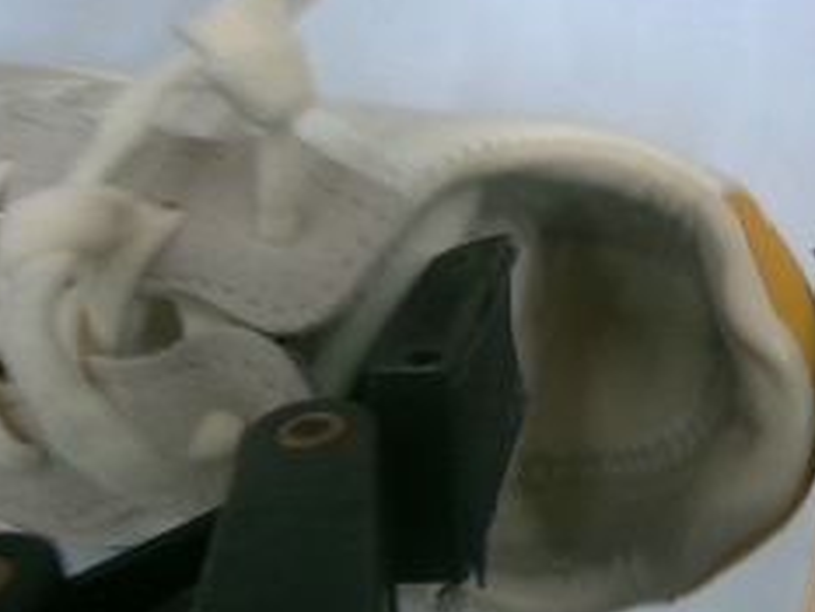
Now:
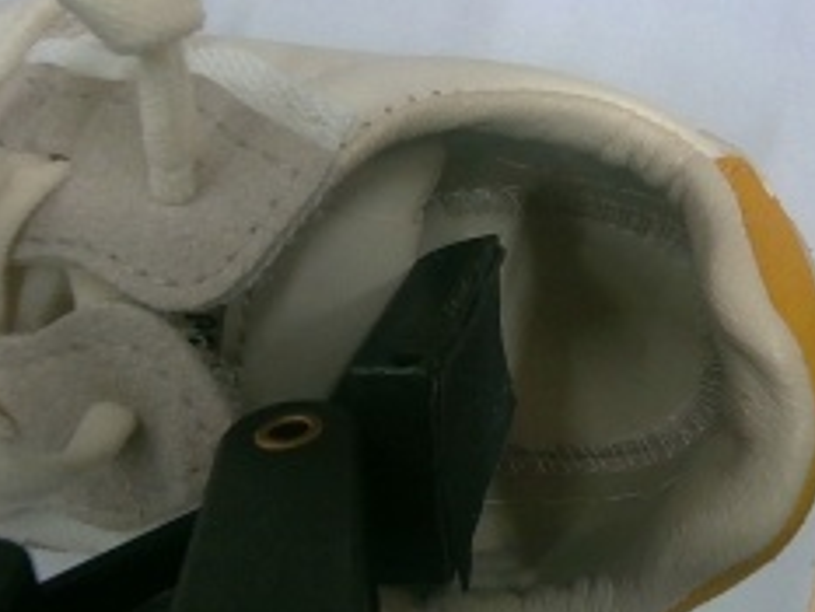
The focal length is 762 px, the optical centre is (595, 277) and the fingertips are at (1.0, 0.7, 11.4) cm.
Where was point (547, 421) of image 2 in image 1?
[566, 428]
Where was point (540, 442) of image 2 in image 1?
[560, 447]
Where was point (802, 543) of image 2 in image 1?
[798, 534]
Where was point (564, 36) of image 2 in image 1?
[570, 79]
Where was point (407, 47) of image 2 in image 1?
[432, 93]
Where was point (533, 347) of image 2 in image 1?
[554, 362]
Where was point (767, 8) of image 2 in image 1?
[750, 50]
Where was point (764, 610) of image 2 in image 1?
[762, 599]
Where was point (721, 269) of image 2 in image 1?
[731, 285]
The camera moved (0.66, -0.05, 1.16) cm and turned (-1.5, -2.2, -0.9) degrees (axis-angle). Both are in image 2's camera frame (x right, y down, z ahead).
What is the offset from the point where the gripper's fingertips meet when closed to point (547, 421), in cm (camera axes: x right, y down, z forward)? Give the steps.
In image 1: (566, 428)
Lens distortion: small
With the camera's turn undone = (566, 428) rotated by (1.5, 2.2, 0.9) degrees = (593, 407)
Parallax in x = 593 - 547 = 46 px
Pixels from centre = 593 - 595 = -2 px
Depth = (focal length * move right - pixels from centre * move ahead) / parallax = (762 * 0.66 - (-2) * 1.16) / 46 = (502.92 - (-2.32)) / 46 = 505.24 / 46 = 11.0 cm
Right of the camera = (x - centre x) * depth / focal length = (547 - 595) * 11.0 / 762 = -0.7 cm
Down from the camera = (y - centre y) * depth / focal length = (421 - 277) * 11.0 / 762 = 2.1 cm
From the fingertips = (right, down, depth) - fingertips = (-0.7, 2.1, 11.0) - (1.0, 0.7, 11.4) = (-1.7, 1.4, -0.4) cm
Would closing now pinch that exact spot? maybe
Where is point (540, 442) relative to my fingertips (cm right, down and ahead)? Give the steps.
In image 1: (560, 447)
Lens distortion: small
With the camera's turn undone = (560, 447) rotated by (1.5, 2.2, 0.9) degrees = (587, 426)
Parallax in x = 587 - 540 = 47 px
Pixels from centre = 587 - 595 = -8 px
Depth = (focal length * move right - pixels from centre * move ahead) / parallax = (762 * 0.66 - (-8) * 1.16) / 47 = (502.92 - (-9.28)) / 47 = 512.2 / 47 = 10.9 cm
Right of the camera = (x - centre x) * depth / focal length = (540 - 595) * 10.9 / 762 = -0.8 cm
Down from the camera = (y - centre y) * depth / focal length = (442 - 277) * 10.9 / 762 = 2.4 cm
From the fingertips = (right, down, depth) - fingertips = (-0.8, 2.4, 10.9) - (1.0, 0.7, 11.4) = (-1.8, 1.7, -0.5) cm
Would closing now pinch that exact spot? maybe
